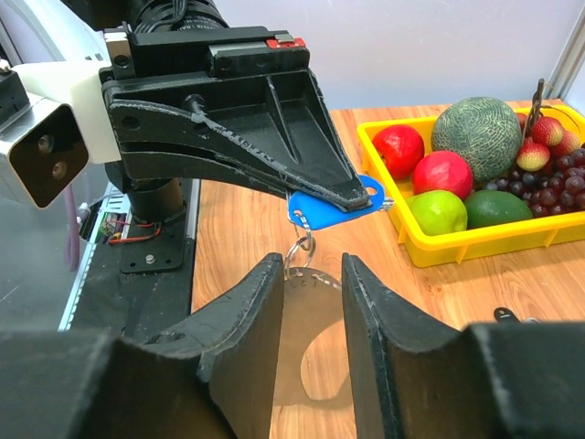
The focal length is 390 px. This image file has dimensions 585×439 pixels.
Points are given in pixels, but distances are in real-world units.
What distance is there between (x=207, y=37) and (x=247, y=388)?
17.0 centimetres

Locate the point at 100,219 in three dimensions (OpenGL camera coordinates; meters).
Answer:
(-0.252, -0.001, -0.531)

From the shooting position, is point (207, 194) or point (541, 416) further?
point (207, 194)

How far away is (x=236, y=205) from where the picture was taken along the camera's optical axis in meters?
0.55

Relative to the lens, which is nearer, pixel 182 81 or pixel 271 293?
pixel 271 293

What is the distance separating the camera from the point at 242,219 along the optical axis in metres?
0.53

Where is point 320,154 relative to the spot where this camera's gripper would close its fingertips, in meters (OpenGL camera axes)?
(0.010, 0.049, -0.042)

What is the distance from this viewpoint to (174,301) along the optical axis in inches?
17.26

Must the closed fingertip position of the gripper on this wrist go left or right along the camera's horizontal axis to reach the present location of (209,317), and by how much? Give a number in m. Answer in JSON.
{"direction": "left", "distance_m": 0.022}

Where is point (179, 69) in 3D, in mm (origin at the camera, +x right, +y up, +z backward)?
(-56, 74, -198)

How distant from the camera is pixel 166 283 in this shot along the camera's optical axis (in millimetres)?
454

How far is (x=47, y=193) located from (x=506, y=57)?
82.0cm

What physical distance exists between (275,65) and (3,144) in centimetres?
12.6

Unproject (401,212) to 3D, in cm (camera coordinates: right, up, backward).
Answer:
(12.6, 0.8, -44.5)

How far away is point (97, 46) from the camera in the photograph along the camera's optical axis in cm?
42.1

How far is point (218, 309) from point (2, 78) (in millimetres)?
154

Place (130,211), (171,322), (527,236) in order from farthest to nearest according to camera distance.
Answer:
1. (130,211)
2. (527,236)
3. (171,322)

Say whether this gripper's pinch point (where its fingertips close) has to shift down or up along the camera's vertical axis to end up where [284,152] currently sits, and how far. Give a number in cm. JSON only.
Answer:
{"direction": "up", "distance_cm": 5.0}

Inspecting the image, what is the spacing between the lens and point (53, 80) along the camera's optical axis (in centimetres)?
18.7

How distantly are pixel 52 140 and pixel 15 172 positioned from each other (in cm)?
2.3

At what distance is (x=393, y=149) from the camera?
53.7 cm

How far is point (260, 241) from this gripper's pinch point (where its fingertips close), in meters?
0.35

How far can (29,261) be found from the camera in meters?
0.48

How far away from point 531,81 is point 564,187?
1.447ft

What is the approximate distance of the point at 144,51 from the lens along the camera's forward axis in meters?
0.18

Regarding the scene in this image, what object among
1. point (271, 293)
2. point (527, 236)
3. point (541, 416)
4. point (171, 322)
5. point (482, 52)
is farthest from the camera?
point (482, 52)

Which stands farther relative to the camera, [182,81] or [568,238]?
[568,238]
